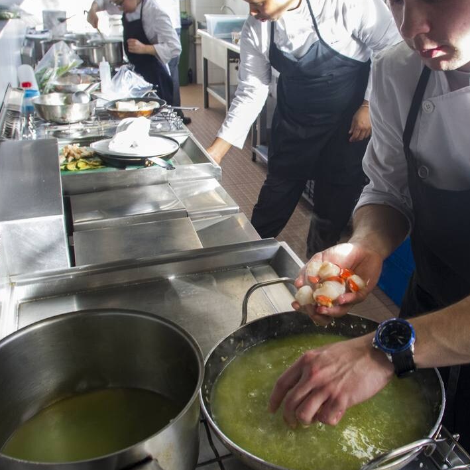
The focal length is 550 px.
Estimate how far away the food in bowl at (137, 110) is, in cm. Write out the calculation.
Edges: (106, 109), (161, 108)
True size ≈ 27.9 cm
Apparent size = √((161 − 106)² + (109 − 108)²) = 55 px
Depth = focal length × true size / apparent size = 550 × 27.9 / 55 = 279.0 cm
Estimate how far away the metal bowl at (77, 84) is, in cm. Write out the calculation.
Edges: (51, 83), (98, 82)
True size ≈ 28.7 cm
Apparent size = √((98 − 51)² + (83 − 82)²) = 47 px
Depth = focal length × true size / apparent size = 550 × 28.7 / 47 = 335.9 cm
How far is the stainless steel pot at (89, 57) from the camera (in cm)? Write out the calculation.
Edges: (77, 55), (103, 55)
True size ≈ 22.8 cm
Apparent size = 103 − 77 = 26 px
Depth = focal length × true size / apparent size = 550 × 22.8 / 26 = 482.3 cm
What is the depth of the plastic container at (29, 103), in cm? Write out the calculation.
Edges: (31, 89), (31, 116)
True size ≈ 13.6 cm
Apparent size = 116 − 89 = 27 px
Depth = focal length × true size / apparent size = 550 × 13.6 / 27 = 277.0 cm
